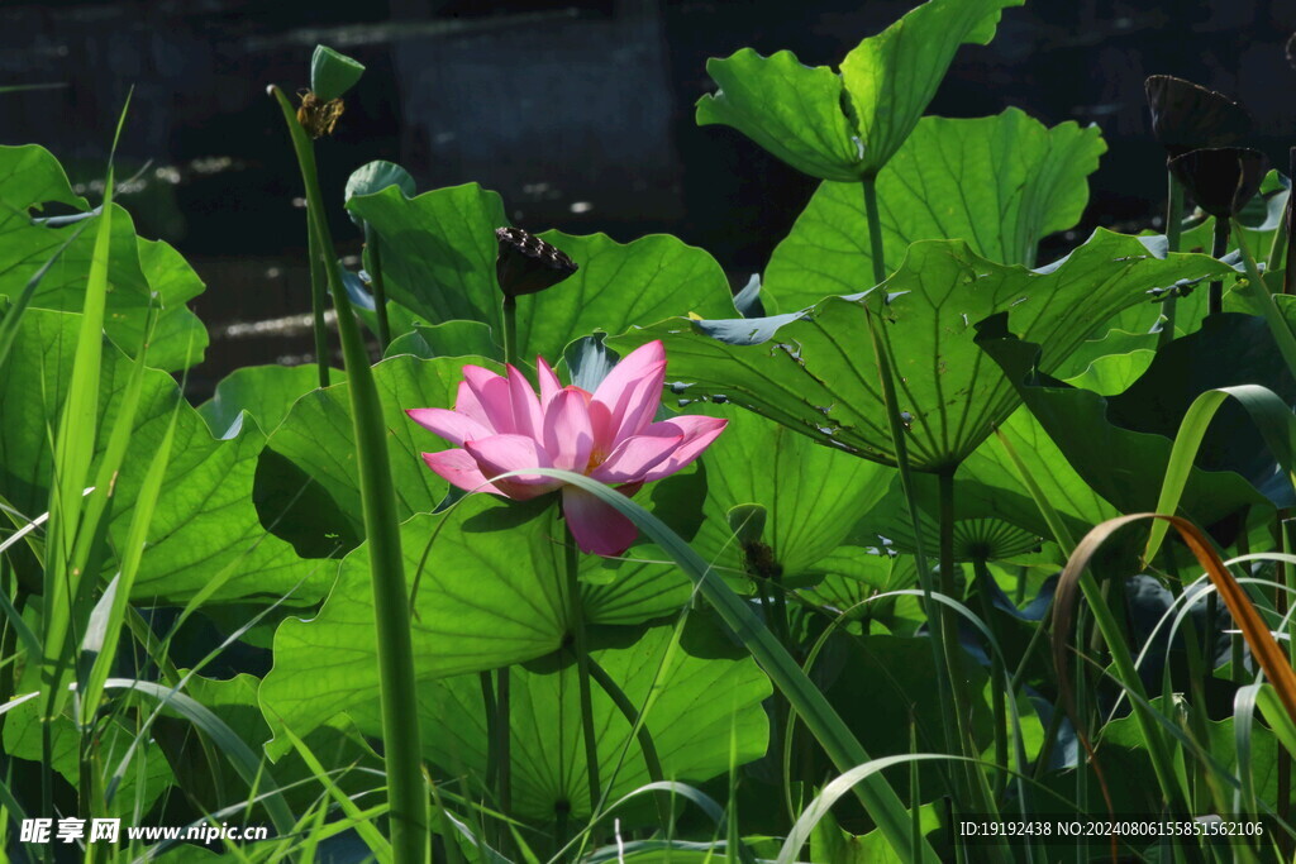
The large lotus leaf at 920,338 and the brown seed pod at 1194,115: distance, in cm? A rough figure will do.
Around 40 centimeters.

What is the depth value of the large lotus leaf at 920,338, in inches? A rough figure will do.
I'd say 52 inches.

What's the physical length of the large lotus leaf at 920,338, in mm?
Roughly 395 millimeters.

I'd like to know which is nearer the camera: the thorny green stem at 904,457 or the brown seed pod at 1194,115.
That would be the thorny green stem.

